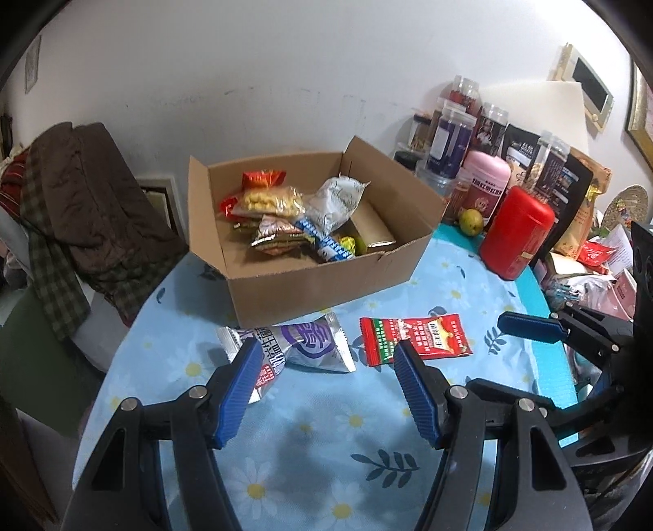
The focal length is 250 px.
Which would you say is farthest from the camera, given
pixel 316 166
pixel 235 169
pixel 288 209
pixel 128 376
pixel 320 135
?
pixel 320 135

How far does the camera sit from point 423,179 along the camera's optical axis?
1.248 ft

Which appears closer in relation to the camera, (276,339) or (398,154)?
(276,339)

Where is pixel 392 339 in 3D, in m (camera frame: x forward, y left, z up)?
(0.256, -0.071, -0.068)

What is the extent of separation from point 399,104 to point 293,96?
246mm

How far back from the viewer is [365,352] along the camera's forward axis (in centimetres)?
25.3

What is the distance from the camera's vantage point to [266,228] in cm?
28.5

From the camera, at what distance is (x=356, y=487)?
6.07 inches

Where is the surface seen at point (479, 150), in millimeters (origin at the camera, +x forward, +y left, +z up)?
(393, -312, 254)

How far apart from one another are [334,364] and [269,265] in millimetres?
155

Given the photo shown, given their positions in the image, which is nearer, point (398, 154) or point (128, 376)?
point (128, 376)

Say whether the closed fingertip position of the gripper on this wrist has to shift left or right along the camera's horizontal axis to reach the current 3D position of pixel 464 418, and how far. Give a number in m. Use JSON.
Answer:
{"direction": "right", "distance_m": 0.042}

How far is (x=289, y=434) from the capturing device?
0.182 meters

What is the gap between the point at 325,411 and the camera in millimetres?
203

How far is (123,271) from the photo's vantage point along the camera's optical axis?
0.535 metres

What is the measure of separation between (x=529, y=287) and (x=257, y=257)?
0.481 metres

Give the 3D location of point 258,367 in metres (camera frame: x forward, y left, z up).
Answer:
(0.105, 0.031, -0.041)

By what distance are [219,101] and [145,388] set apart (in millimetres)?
658

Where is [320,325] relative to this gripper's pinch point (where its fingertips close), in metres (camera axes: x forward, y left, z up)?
(0.096, 0.005, -0.010)

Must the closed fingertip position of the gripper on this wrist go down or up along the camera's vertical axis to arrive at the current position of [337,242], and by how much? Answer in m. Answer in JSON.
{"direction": "up", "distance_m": 0.078}

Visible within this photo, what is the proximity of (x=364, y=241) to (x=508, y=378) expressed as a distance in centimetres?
26.6

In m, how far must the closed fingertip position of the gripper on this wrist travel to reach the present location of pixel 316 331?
0.085

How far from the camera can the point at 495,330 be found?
288mm

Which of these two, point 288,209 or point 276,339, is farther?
point 288,209

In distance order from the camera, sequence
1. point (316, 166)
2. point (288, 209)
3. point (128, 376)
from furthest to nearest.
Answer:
1. point (316, 166)
2. point (288, 209)
3. point (128, 376)

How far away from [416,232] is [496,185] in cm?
27.5

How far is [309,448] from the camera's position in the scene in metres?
0.176
